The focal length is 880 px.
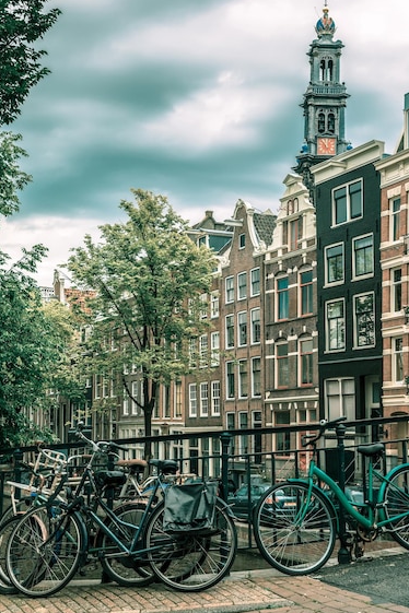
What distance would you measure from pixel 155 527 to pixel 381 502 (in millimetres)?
2125

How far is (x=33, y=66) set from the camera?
40.1ft

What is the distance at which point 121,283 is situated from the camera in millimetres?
35631

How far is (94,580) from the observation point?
24.5 ft

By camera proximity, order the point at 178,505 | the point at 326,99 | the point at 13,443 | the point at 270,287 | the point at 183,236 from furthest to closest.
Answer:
the point at 326,99, the point at 270,287, the point at 183,236, the point at 13,443, the point at 178,505

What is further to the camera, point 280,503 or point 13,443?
point 13,443

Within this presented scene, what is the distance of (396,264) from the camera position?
3523 centimetres

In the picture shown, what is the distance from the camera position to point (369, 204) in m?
37.4

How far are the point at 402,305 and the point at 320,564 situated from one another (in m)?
28.4

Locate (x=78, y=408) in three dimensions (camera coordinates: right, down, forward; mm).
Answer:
(-9174, 7385, 64007)

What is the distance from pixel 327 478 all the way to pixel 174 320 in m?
28.9

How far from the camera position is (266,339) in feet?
143

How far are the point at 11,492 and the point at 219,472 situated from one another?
2109 mm

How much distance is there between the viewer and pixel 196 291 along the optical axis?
121ft

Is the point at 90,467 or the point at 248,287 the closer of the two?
the point at 90,467

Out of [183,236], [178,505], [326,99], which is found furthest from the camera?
[326,99]

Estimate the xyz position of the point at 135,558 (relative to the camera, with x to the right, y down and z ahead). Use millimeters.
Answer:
(-550, 1999, 6988)

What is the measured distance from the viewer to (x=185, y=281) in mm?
36525

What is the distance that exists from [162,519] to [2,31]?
24.5 feet

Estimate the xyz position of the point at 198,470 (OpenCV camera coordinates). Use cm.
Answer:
(-7, 188, 1009)

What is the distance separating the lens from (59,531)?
23.3ft

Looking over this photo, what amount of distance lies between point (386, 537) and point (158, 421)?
45754 millimetres

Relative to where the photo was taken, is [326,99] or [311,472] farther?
[326,99]
